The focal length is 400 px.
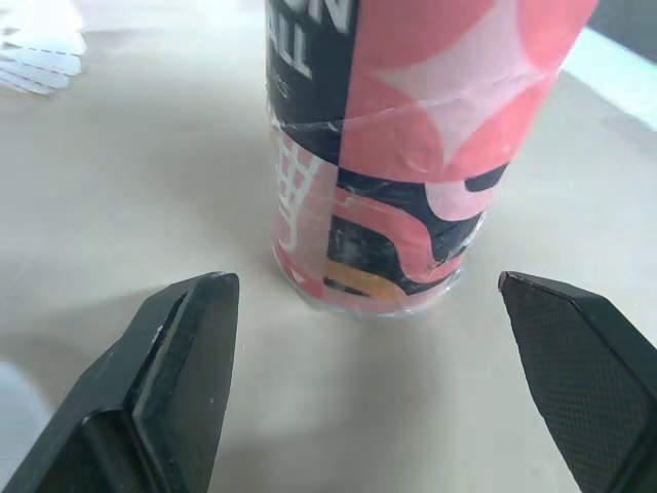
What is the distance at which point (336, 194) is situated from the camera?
0.084m

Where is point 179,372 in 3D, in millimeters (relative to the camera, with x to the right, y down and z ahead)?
(-23, 19, 62)

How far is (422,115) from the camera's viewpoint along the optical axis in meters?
0.067

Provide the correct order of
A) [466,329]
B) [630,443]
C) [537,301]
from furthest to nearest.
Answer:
[466,329]
[537,301]
[630,443]

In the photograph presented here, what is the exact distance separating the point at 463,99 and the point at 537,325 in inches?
1.99

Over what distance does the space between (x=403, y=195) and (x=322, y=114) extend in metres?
0.022

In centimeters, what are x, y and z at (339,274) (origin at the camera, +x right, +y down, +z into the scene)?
(0.2, 0.7, 10.2)

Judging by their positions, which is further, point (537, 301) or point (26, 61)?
point (26, 61)

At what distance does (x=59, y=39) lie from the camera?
0.613 feet

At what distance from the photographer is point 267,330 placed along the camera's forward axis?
10.5cm

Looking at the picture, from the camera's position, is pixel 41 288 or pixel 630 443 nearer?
pixel 630 443

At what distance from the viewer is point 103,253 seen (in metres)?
0.113

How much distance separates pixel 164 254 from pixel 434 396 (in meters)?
0.082

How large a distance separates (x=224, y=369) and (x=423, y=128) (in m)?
0.063

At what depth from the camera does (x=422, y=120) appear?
68 mm

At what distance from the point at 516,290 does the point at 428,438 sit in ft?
0.129

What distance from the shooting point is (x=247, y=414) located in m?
0.089

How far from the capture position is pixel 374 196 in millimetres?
81

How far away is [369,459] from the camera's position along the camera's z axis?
0.285 ft

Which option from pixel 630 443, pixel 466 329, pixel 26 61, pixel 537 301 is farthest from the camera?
pixel 26 61

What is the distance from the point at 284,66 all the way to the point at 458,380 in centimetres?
8.2

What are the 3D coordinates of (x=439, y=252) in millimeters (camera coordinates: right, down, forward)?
(25, 1, 94)

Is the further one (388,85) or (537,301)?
(537,301)
